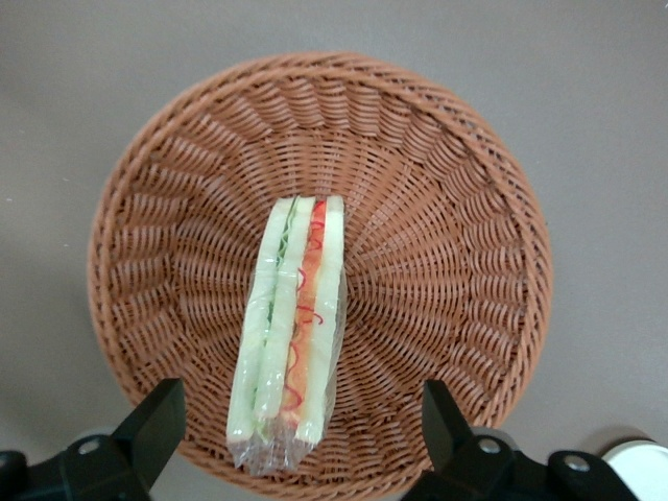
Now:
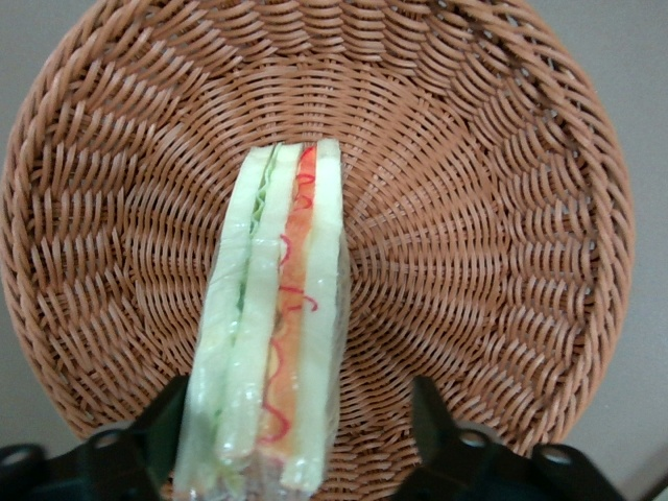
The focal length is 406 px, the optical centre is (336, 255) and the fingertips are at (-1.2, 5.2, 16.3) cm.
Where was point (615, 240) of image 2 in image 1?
[538, 278]
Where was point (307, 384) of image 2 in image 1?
[314, 373]
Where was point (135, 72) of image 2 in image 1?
[195, 142]
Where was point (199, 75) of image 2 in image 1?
[239, 141]
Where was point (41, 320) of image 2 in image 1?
[115, 323]
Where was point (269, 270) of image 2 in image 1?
[290, 294]
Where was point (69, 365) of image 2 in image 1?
[133, 358]
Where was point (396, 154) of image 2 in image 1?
[385, 206]
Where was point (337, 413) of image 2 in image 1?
[337, 397]
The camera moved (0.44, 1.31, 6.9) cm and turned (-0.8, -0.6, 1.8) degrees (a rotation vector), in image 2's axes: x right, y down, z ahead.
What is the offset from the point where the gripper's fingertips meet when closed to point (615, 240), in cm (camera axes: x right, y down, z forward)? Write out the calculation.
Same point in image 1: (538, 278)
Lens distortion: small
Corrected for the turn = (538, 278) rotated by (0.8, 0.6, -1.8) degrees = (544, 266)
Disparity in x = 544 - 615 = -71 px
Pixels from centre = 544 - 336 = 208 px
Depth = (focal length × move right - pixels from centre × move ahead) / disparity = (406 × 0.44 - 208 × 6.9) / (-71) = (178.64 - 1435.2) / (-71) = -1256.56 / (-71) = 17.7 cm
Right of the camera = (x - centre x) × depth / focal length = (615 - 336) × 17.7 / 406 = 12.2 cm
Down from the camera = (y - centre y) × depth / focal length = (240 - 255) × 17.7 / 406 = -0.7 cm
Offset = (right, down, depth) - fingertips = (12.2, -0.7, 17.7) - (-1.2, 5.2, 16.3) = (13.4, -5.9, 1.4) cm
If I closed now, would that point be between the fingertips? no
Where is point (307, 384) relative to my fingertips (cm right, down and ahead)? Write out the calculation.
Same point in image 1: (314, 373)
Lens distortion: small
Corrected for the turn = (314, 373) rotated by (0.8, 0.6, -1.8) degrees = (322, 367)
Disparity in y = 367 - 384 = -17 px
Pixels from centre = 367 - 255 = 112 px
Depth = (focal length × move down - pixels from centre × move ahead) / disparity = (406 × 1.31 - 112 × 6.9) / (-17) = (531.86 - 772.8) / (-17) = -240.94 / (-17) = 14.2 cm
Right of the camera = (x - centre x) × depth / focal length = (307 - 336) × 14.2 / 406 = -1.0 cm
Down from the camera = (y - centre y) × depth / focal length = (384 - 255) × 14.2 / 406 = 4.5 cm
Offset = (right, down, depth) - fingertips = (-1.0, 4.5, 14.2) - (-1.2, 5.2, 16.3) = (0.2, -0.7, -2.1) cm
If I closed now, would that point be between the fingertips? maybe
